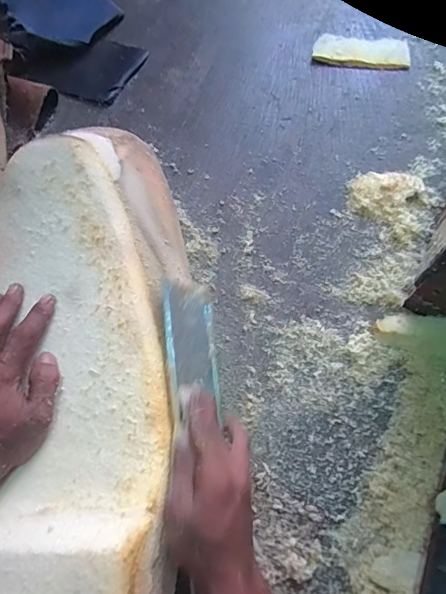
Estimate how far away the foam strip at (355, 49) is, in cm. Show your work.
Edges: (312, 48), (410, 56)
Real size ≈ 15.8 cm
Apparent size = √((410 - 312)² + (56 - 48)²) = 98 px
Focal length ≈ 430 px
Depth = focal length · real size / apparent size = 430 · 15.8 / 98 = 69.3 cm
